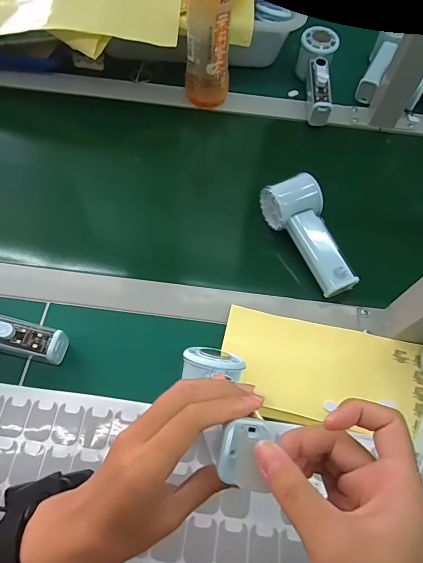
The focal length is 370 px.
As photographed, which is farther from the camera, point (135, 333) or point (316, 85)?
point (316, 85)

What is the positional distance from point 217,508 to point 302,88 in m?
0.589

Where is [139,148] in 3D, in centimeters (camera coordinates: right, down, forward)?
(-13.5, -24.8, 69.6)

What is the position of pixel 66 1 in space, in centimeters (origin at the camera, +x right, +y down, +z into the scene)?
(-19.4, -37.6, 50.0)

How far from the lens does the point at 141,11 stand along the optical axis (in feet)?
1.674

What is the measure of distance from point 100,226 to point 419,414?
0.632 metres

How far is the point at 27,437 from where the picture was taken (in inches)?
13.33

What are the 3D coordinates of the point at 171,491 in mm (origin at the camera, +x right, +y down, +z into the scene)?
(-24, 126, 224)

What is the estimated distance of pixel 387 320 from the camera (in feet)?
1.353

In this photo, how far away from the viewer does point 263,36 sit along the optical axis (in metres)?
0.567

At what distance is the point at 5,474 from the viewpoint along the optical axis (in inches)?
12.83

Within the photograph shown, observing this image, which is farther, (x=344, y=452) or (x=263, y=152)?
(x=263, y=152)

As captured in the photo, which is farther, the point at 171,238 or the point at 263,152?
the point at 171,238

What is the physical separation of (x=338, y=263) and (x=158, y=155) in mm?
432

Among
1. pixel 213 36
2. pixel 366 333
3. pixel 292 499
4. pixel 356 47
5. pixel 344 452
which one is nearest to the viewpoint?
pixel 292 499

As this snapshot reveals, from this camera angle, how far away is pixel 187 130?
0.675 meters

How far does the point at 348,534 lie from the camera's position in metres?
0.174

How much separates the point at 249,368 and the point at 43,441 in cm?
20.2

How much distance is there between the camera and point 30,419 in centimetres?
34.5

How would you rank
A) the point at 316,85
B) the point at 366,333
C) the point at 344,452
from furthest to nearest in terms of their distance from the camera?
the point at 316,85
the point at 366,333
the point at 344,452

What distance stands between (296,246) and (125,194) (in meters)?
0.420

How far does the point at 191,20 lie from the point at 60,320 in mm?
397

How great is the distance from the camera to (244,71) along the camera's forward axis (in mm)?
606
